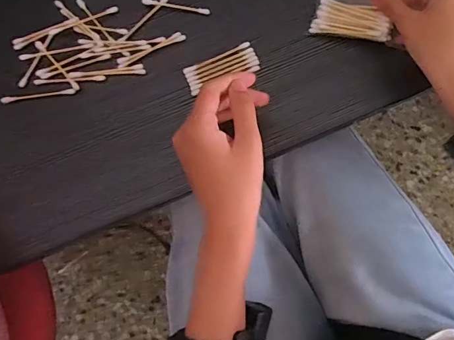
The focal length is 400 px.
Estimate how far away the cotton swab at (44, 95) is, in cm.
38.5
